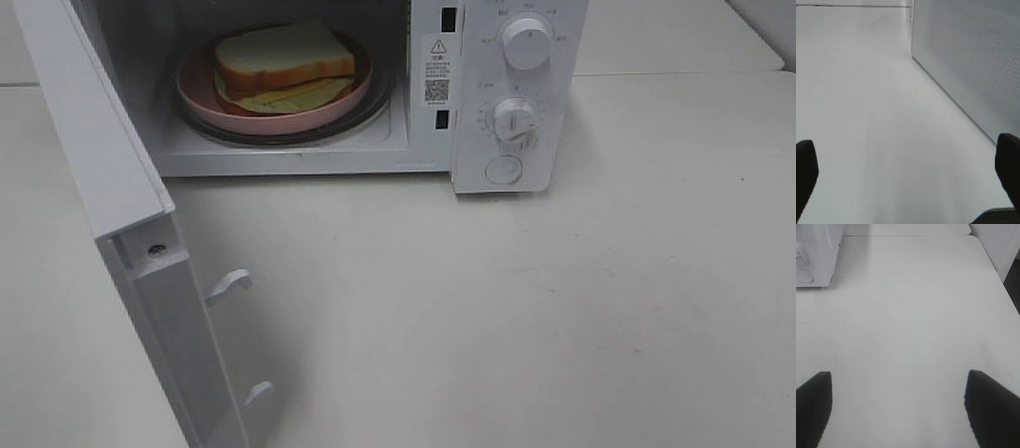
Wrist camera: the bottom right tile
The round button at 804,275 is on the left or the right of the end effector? That's left.
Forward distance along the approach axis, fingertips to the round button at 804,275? 39.4 centimeters.
